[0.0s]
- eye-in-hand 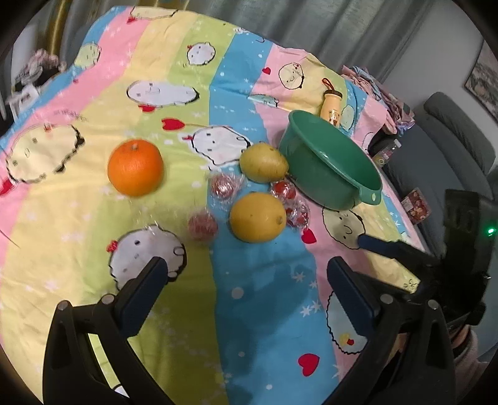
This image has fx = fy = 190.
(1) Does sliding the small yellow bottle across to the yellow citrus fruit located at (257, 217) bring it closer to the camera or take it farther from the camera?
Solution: closer
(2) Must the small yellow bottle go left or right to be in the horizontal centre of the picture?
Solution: left
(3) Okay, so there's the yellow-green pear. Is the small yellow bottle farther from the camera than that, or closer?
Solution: farther
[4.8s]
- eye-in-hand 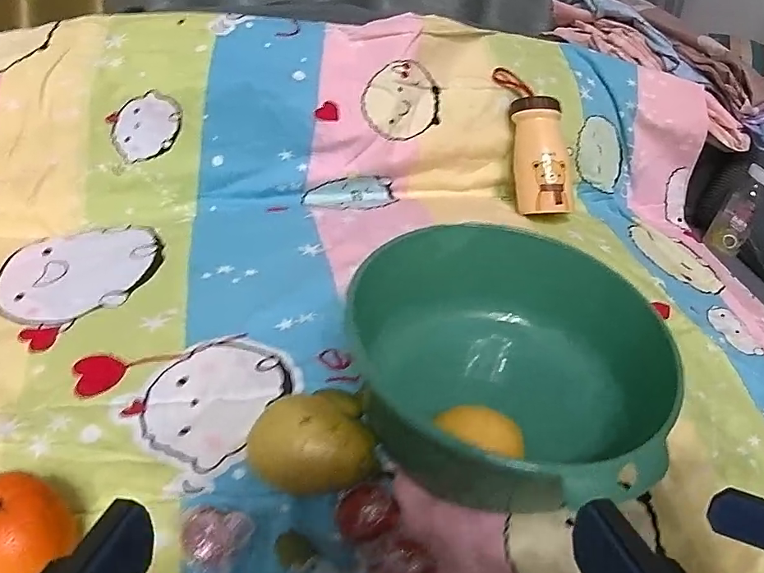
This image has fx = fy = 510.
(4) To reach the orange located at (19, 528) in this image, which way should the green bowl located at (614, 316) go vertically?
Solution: down
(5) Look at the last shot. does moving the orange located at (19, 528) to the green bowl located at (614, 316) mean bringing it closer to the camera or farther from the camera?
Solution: farther
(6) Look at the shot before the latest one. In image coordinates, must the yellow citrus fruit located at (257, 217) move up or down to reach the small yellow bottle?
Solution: up
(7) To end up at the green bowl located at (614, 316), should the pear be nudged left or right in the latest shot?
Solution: right
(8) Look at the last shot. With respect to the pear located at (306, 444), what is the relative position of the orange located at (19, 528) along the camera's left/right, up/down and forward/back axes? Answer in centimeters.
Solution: left 13.5 cm / down 3.9 cm / back 5.4 cm
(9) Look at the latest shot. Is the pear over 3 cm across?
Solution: yep
